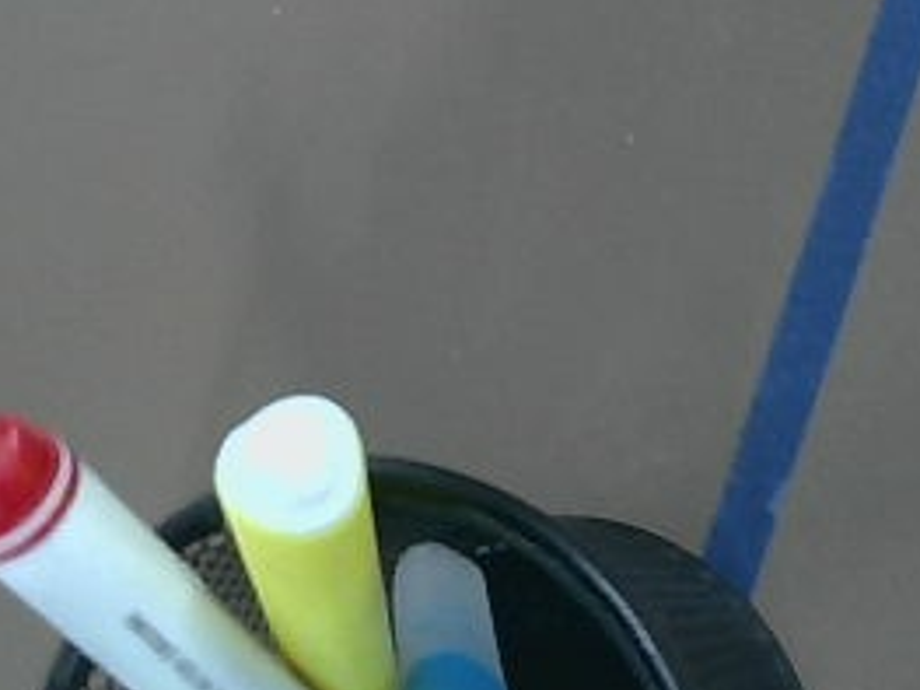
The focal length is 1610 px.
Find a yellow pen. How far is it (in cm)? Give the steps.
Location: (292, 467)
Opposite edges: (257, 584), (379, 566)
Size in the image = √((379 − 257)² + (584 − 566)²) = 123 px
True size ≈ 1.4 cm
Depth = focal length × true size ÷ size in the image = 1610 × 1.4 ÷ 123 = 18.3 cm
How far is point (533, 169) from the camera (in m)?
0.30
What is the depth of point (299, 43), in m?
0.32
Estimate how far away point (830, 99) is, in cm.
28.0
